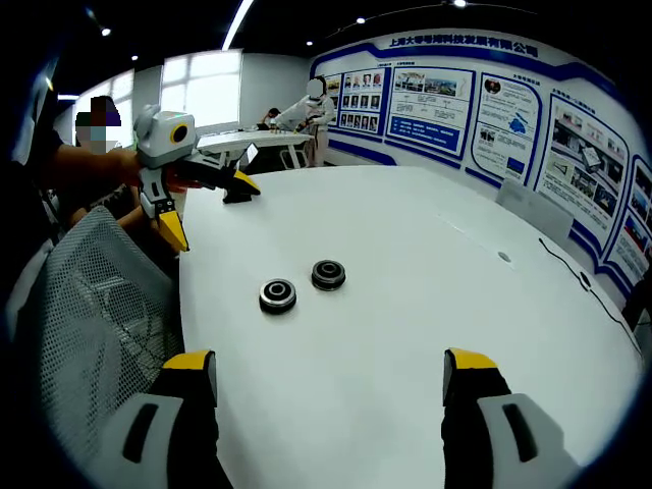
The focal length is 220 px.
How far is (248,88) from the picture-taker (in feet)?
9.557

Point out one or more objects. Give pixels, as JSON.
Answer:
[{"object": "mesh chair", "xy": [93, 307]}]

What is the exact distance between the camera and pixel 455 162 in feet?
6.127

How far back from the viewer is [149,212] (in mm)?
166

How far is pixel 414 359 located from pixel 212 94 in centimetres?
443.7

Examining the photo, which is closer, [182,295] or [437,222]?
[182,295]

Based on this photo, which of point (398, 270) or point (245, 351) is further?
point (398, 270)

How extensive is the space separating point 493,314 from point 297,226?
370 mm

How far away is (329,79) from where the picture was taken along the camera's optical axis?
114.89 inches

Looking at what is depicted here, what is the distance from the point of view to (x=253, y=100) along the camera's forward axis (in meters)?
3.099

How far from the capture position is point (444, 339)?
215mm

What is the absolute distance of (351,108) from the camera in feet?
9.159

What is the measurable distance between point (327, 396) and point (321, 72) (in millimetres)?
4524

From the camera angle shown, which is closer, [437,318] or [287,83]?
[437,318]

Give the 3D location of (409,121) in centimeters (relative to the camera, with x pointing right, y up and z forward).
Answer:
(95.4, 158.3, 213.9)

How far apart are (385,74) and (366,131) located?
0.941 meters

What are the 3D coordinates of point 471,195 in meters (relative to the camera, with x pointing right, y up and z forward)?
(0.635, 0.259, 0.798)

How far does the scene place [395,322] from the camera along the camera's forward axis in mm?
236
